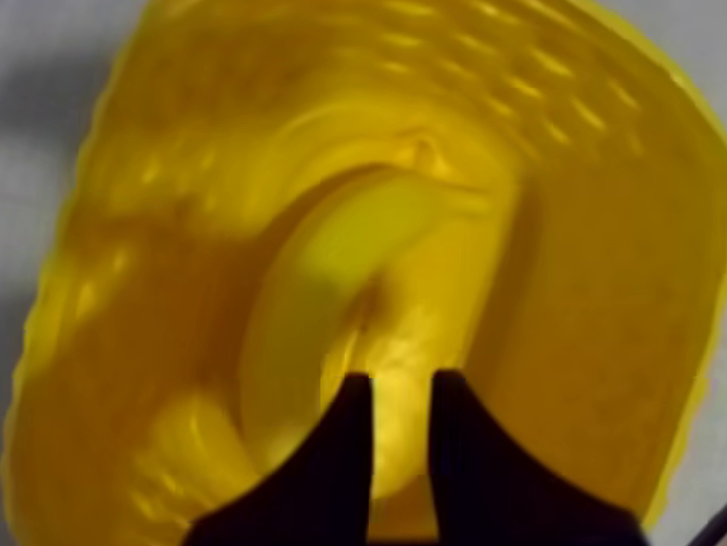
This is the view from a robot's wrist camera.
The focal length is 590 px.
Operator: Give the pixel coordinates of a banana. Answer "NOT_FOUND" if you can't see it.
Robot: x=339, y=277
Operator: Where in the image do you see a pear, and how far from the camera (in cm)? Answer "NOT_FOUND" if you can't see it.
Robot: NOT_FOUND
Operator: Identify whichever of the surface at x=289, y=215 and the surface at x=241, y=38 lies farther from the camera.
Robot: The more distant is the surface at x=289, y=215.
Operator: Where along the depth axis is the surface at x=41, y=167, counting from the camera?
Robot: Estimated at 24 centimeters.
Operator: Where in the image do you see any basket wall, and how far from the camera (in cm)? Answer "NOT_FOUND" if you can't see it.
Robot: x=609, y=217, 20 centimeters
